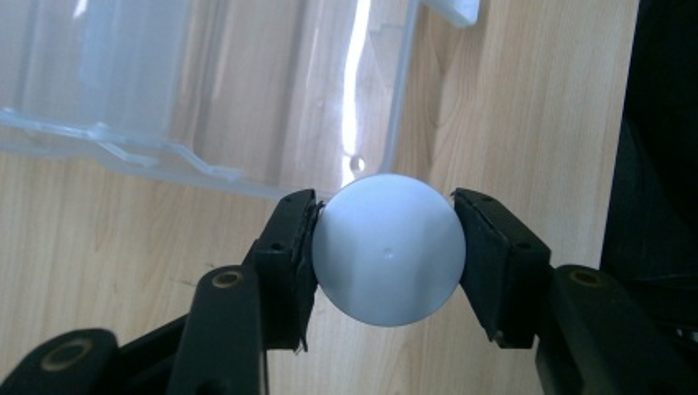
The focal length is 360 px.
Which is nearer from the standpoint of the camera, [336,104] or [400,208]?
[400,208]

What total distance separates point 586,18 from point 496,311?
27.6 centimetres

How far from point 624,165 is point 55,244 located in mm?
541

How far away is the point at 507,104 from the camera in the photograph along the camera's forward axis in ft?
0.87

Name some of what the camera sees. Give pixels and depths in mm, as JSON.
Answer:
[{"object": "ball", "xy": [387, 247], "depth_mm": 88}]

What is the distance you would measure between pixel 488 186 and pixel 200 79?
0.845 feet

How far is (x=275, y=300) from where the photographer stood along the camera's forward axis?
0.07m

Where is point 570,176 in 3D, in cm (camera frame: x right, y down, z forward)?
(16.1, -1.5, 25.8)

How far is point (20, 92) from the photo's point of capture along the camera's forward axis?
1.142ft

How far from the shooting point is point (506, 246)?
0.239ft

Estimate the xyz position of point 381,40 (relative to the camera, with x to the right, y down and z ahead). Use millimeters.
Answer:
(25, -126, 284)

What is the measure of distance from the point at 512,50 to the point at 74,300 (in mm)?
440

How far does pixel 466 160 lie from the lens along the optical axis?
0.27 metres

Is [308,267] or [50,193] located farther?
[50,193]

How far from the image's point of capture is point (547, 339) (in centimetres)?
7.0

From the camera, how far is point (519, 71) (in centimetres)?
26.5

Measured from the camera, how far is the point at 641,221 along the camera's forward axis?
0.33 meters

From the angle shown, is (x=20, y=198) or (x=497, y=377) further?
(x=20, y=198)
